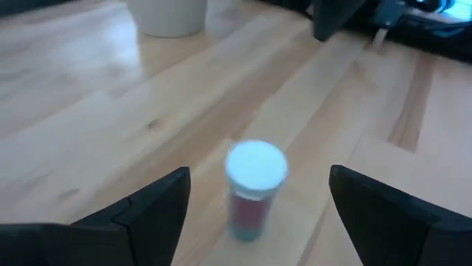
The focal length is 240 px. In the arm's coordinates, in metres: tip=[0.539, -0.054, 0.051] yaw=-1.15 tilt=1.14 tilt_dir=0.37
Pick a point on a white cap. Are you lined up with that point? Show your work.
White cap: pixel (256, 163)
Going straight down, the gripper lands at: (260, 177)
Offset right in the picture: about -0.004 m
Offset up in the picture: about 0.001 m
Picture right, in the arm's axes = (cos(yaw), sin(yaw)) = (cos(-1.15), sin(-1.15)) = (0.408, -0.913)
Picture up, in the arm's axes = (-sin(yaw), cos(yaw)) = (0.913, 0.408)
Move = offset right * picture right + offset up * picture up = -0.004 * (0.408, -0.913) + 0.001 * (0.913, 0.408) = (-0.001, 0.004) m
Goal = tip + move = (0.539, -0.054) + (-0.001, 0.004) = (0.538, -0.050) m
Distance to move = sqrt((-0.001)^2 + 0.004^2) = 0.004 m
Lined up (within 0.02 m)? 0.004 < 0.02, so yes
